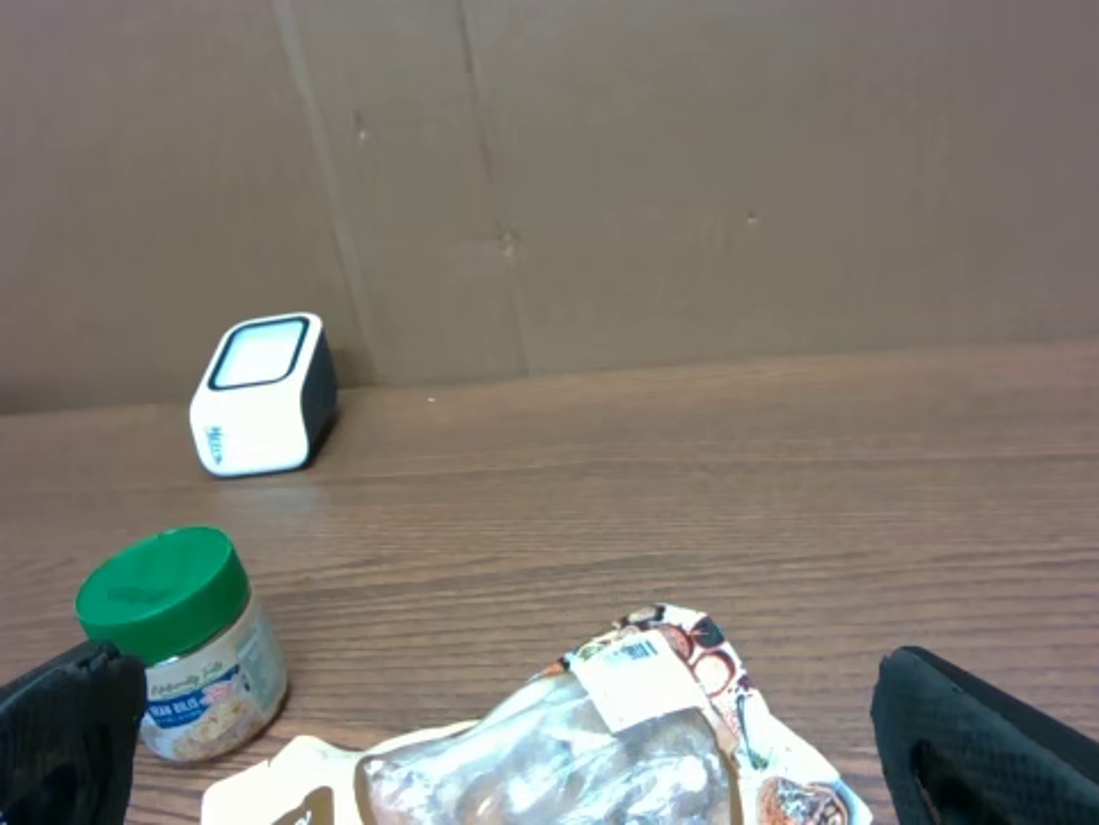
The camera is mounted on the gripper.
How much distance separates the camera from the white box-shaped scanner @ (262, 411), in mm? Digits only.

549

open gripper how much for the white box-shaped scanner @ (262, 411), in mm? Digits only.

112

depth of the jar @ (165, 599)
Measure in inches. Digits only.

11.8

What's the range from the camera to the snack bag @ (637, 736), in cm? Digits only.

26.2

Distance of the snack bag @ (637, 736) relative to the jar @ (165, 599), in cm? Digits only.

19.3

